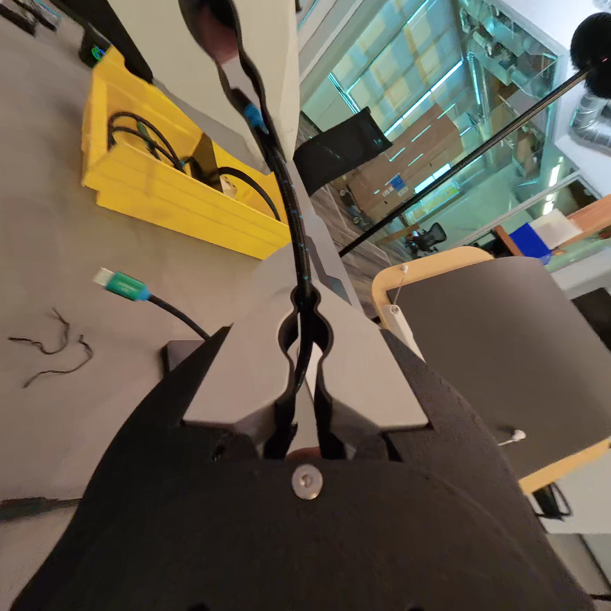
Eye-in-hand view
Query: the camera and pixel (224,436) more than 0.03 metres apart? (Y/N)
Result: Y.
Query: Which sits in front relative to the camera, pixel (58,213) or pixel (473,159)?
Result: Pixel (58,213).
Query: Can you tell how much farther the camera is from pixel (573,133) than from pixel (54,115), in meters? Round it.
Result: 2.66 metres.
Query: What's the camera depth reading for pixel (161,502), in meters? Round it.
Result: 0.05 metres.
